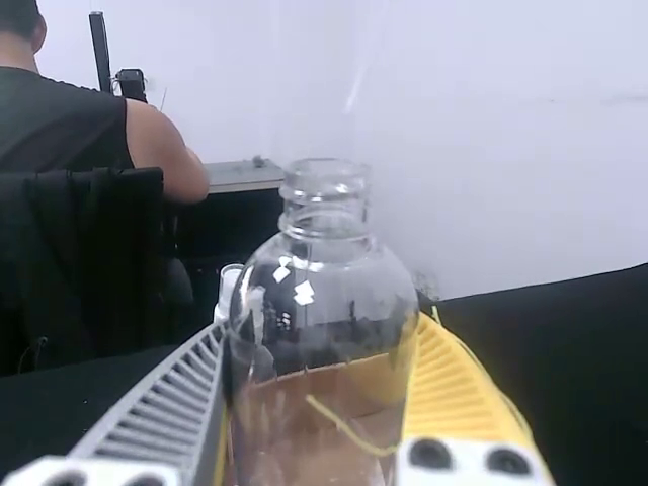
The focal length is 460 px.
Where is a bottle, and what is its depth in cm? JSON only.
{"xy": [325, 308], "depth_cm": 9.9}
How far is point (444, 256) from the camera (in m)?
1.259
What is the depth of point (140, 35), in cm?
174.5
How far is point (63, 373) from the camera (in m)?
0.429
